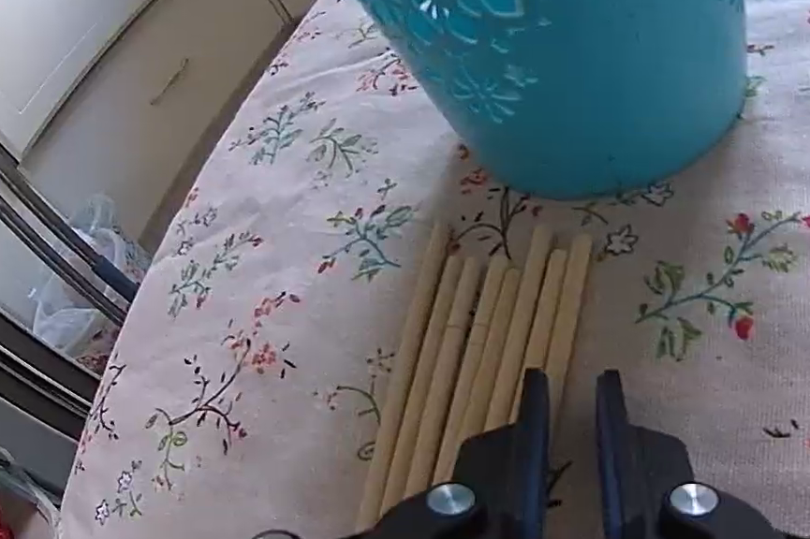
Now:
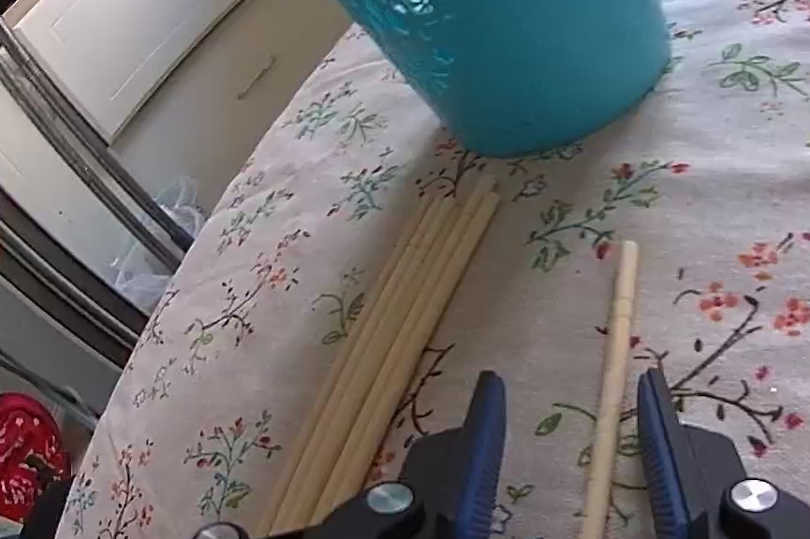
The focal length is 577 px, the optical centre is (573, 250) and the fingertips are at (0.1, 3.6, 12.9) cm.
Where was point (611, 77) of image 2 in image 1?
[710, 102]
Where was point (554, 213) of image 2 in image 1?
[664, 279]
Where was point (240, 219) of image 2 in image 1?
[192, 271]
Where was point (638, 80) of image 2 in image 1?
[729, 105]
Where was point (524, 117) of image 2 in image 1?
[610, 151]
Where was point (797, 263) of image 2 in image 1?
out of view
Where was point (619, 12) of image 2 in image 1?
[725, 25]
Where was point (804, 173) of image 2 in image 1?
out of view
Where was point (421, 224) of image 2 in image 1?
[465, 289]
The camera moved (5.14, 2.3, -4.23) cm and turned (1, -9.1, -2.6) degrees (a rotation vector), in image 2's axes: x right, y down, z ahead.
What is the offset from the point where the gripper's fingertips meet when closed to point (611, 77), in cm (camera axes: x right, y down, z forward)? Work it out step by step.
Match in image 1: (710, 102)
Lens distortion: small
Corrected for the turn = (710, 102) rotated by (-1, 9.1, 2.6) degrees = (817, 114)
Shift in x = 817 − 611 = 206 px
Pixels from centre = 817 − 573 = 244 px
Depth = (focal length × move right − pixels from centre × move ahead) / shift = (577 × 5.14 − 244 × (-4.23)) / 206 = (2965.78 − (-1032.12)) / 206 = 3997.9 / 206 = 19.4 cm
Right of the camera ≈ 1.3 cm
Down from the camera ≈ -6.0 cm
Offset = (right, down, depth) − fingertips = (1.3, -6.0, 19.4) − (0.1, 3.6, 12.9) = (1.2, -9.6, 6.5) cm
Between the fingers? no
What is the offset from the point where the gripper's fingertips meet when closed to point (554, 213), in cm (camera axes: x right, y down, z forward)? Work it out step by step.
Match in image 1: (664, 279)
Lens distortion: small
Corrected for the turn = (664, 279) rotated by (-1, 9.1, 2.6) degrees = (760, 297)
Shift in x = 760 − 554 = 206 px
Pixels from centre = 760 − 573 = 187 px
Depth = (focal length × move right − pixels from centre × move ahead) / shift = (577 × 5.14 − 187 × (-4.23)) / 206 = (2965.78 − (-791.01)) / 206 = 3756.79 / 206 = 18.2 cm
Right of the camera = (x − centre x) × depth / focal length = (554 − 573) × 18.2 / 577 = -0.6 cm
Down from the camera = (y − centre y) × depth / focal length = (213 − 250) × 18.2 / 577 = -1.2 cm
Offset = (right, down, depth) − fingertips = (-0.6, -1.2, 18.2) − (0.1, 3.6, 12.9) = (-0.7, -4.8, 5.3) cm
Between the fingers? no
